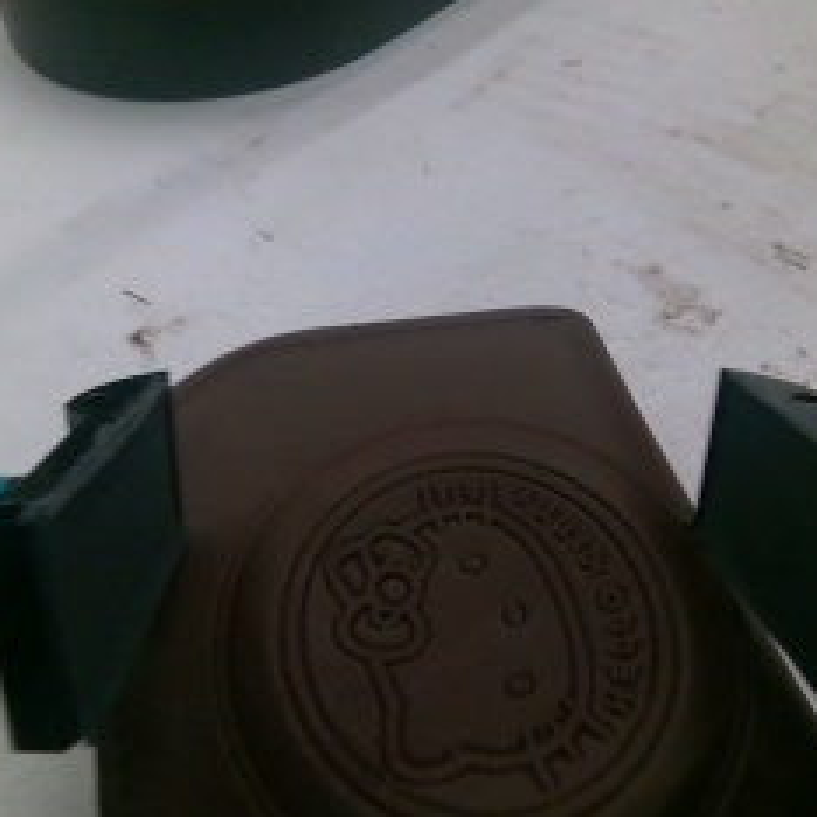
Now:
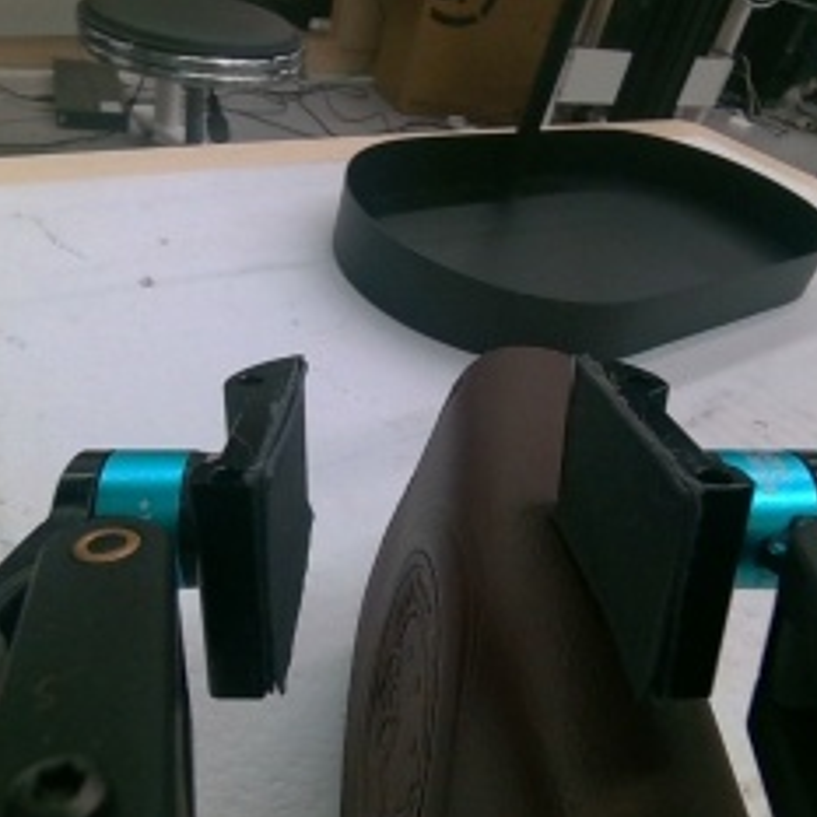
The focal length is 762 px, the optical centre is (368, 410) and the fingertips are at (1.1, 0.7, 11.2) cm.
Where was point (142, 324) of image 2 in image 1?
out of view
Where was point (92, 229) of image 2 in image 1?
out of view
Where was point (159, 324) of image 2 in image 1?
out of view
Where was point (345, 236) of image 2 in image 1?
[14, 9]
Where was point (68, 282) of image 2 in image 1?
out of view
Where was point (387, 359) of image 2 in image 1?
[68, 146]
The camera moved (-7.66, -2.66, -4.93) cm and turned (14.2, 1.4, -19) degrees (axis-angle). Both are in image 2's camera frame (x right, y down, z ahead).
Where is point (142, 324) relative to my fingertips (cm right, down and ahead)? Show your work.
Same point in image 1: out of view, so can't triangulate
Estimated depth ≈ 26.5 cm
Right of the camera = (x - centre x) * depth / focal length = (142 - 368) * 26.5 / 762 = -7.9 cm
Down from the camera = (y - centre y) * depth / focal length = (324 - 410) * 26.5 / 762 = -3.0 cm
Offset = (right, down, depth) - fingertips = (-7.9, -3.0, 26.5) - (1.1, 0.7, 11.2) = (-9.0, -3.7, 15.3) cm
Between the fingers? no
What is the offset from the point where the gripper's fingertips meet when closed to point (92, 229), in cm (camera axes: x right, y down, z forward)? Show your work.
Same point in image 1: out of view, so can't triangulate
Estimated depth ≈ 31.0 cm
Right of the camera = (x - centre x) * depth / focal length = (92 - 368) * 31.0 / 762 = -11.2 cm
Down from the camera = (y - centre y) * depth / focal length = (229 - 410) * 31.0 / 762 = -7.4 cm
Offset = (right, down, depth) - fingertips = (-11.2, -7.4, 31.0) - (1.1, 0.7, 11.2) = (-12.3, -8.1, 19.8) cm
Between the fingers? no
